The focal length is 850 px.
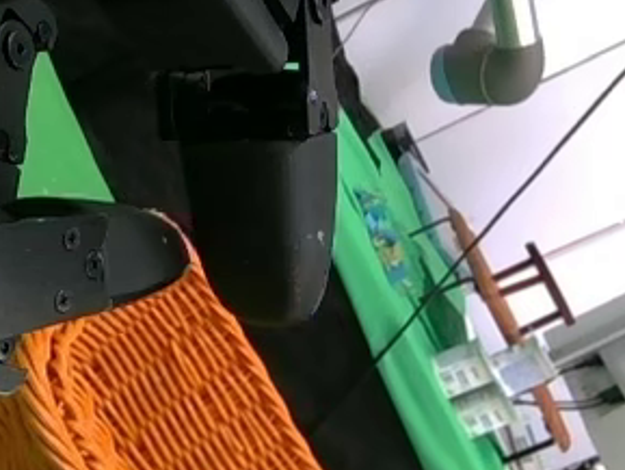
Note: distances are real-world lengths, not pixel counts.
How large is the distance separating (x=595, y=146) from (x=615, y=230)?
0.655 ft

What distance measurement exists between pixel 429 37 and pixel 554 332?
65.8 centimetres

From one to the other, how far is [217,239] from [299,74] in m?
0.044

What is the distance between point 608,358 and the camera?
1.486 m

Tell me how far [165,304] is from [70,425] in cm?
17.0

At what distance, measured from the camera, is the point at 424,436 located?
95.7 centimetres

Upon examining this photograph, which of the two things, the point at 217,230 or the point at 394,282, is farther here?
the point at 394,282

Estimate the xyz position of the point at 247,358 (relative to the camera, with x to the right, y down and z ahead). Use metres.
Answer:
(-0.033, 0.061, 0.432)

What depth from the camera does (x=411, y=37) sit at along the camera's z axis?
1.816 m

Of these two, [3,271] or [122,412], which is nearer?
[3,271]

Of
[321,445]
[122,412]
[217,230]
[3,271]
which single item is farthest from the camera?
[321,445]

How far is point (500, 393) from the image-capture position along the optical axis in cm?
100.9

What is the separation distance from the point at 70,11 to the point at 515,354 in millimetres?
620

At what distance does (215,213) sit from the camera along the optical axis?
0.189 metres

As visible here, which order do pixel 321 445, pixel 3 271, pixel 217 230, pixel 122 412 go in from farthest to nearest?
pixel 321 445 → pixel 122 412 → pixel 217 230 → pixel 3 271

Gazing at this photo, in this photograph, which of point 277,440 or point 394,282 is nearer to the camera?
point 277,440

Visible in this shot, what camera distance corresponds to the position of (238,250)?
19.1cm

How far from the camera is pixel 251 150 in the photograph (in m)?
0.179

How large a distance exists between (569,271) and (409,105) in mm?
522

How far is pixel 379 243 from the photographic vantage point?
99.6 cm

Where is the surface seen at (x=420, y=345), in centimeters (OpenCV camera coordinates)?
(11.9, 12.3, 99.9)

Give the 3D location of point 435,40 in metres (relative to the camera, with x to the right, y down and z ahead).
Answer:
(0.258, -0.413, 1.818)

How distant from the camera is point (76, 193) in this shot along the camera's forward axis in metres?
0.510
